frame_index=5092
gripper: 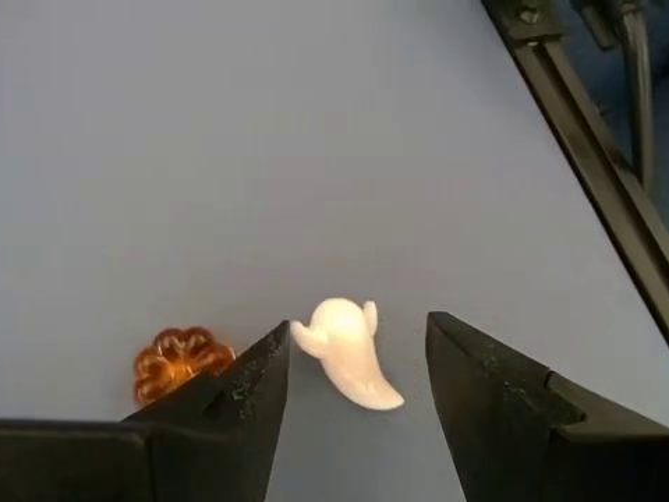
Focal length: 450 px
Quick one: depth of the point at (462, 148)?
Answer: 15.2 cm
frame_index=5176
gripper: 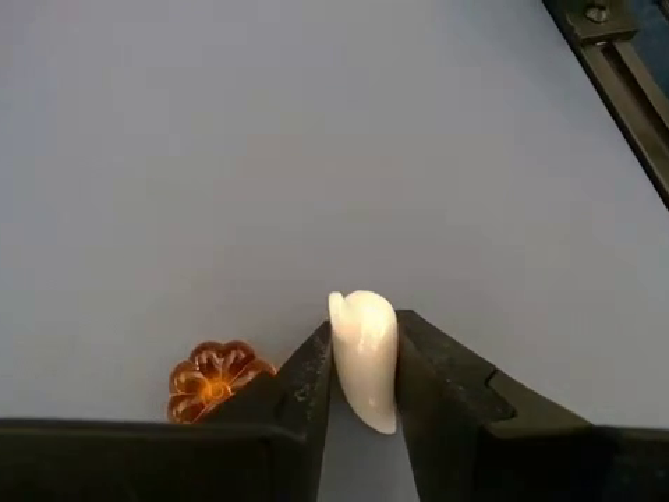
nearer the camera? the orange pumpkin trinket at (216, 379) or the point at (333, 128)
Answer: The orange pumpkin trinket at (216, 379)
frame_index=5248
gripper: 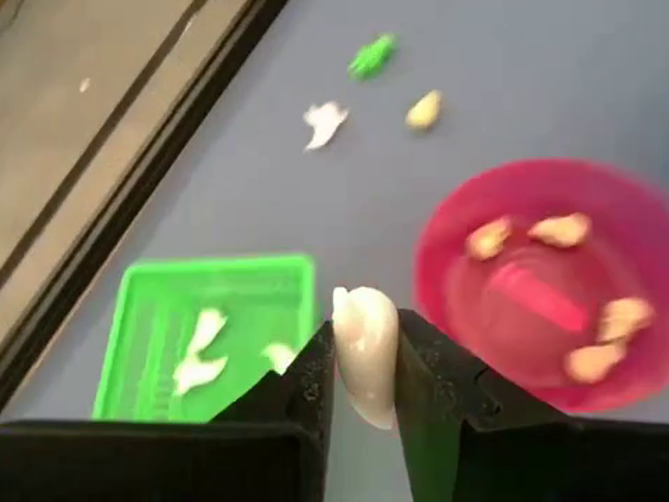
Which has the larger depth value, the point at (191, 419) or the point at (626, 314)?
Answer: The point at (191, 419)
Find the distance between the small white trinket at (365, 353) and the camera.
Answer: 9.6 cm
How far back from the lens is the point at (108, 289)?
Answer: 32.3 cm
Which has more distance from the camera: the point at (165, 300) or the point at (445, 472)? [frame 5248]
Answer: The point at (165, 300)
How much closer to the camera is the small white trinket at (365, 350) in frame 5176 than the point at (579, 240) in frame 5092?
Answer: 5.2 cm
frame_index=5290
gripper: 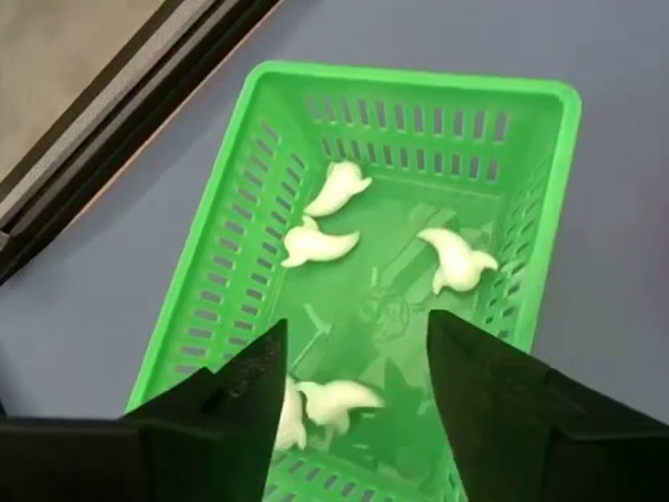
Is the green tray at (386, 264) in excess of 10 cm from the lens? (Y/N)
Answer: Y
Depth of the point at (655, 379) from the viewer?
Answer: 16.2 cm
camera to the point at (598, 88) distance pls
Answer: 19.5 cm
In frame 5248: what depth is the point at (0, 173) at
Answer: 167.4 cm
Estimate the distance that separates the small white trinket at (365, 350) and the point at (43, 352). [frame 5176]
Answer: 7.6 cm
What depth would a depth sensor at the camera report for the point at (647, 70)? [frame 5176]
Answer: 15.5 cm
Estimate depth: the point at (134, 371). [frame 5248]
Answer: 24.7 cm
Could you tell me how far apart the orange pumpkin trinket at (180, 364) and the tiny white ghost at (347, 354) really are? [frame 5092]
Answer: 4.1 cm
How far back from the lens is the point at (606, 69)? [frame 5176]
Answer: 15.5 cm
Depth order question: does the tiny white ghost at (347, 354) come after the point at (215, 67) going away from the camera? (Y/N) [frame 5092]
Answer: N
